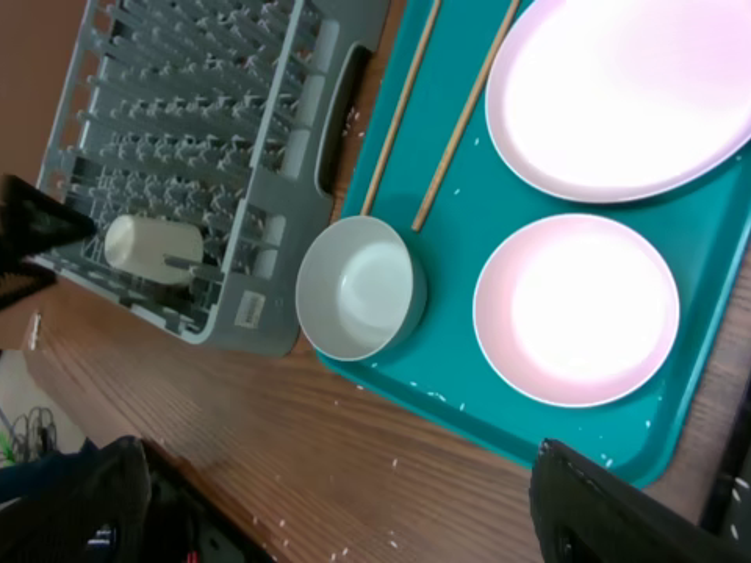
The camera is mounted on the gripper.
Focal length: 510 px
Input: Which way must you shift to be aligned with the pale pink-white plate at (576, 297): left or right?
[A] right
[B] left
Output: [A]
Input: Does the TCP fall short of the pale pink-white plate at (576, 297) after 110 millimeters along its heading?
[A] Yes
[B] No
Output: [A]
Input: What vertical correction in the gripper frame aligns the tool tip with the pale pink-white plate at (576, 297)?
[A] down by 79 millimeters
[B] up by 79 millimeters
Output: [A]
